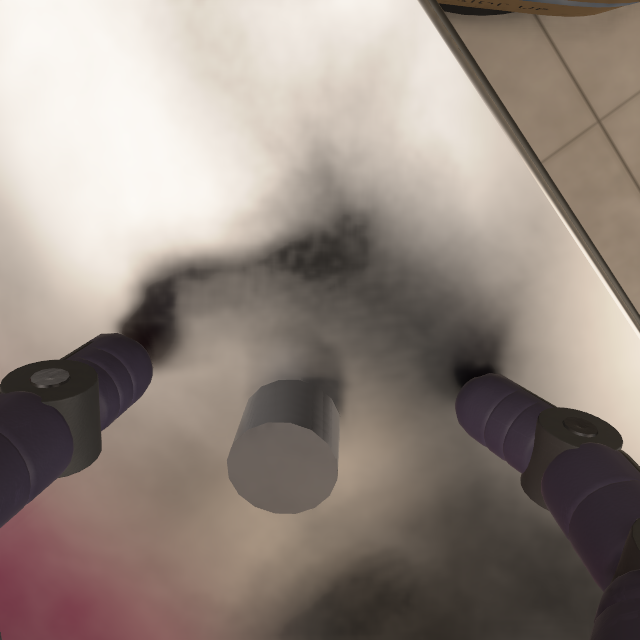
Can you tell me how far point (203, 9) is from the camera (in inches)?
4.46

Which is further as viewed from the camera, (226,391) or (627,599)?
(226,391)

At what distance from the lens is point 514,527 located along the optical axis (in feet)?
0.517

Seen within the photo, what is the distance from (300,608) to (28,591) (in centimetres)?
8.7

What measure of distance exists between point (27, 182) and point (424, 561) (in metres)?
0.145

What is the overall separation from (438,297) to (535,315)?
0.023 m

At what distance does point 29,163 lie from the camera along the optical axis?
12.7cm

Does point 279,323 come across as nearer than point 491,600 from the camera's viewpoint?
Yes

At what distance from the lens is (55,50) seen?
11.8 centimetres

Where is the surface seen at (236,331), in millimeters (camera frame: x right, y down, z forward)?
(-21, 3, 140)

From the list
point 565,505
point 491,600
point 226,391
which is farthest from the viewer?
point 491,600

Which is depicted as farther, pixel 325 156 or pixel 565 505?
pixel 325 156

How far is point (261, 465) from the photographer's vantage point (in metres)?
0.130

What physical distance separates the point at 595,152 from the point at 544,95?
0.419ft

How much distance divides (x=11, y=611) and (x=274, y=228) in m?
0.156

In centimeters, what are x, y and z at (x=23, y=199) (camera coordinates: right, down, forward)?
(-6.9, -2.8, 13.1)

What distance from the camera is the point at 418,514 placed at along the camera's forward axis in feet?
0.518

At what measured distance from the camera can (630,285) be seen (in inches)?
39.24

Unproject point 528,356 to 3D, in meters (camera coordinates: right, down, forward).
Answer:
(0.051, 0.009, 0.138)

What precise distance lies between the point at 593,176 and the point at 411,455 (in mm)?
931

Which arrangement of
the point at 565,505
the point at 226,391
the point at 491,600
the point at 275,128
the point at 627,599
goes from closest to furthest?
the point at 627,599 → the point at 565,505 → the point at 275,128 → the point at 226,391 → the point at 491,600

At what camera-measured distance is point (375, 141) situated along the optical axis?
4.76 inches

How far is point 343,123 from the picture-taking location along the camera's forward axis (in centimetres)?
12.0
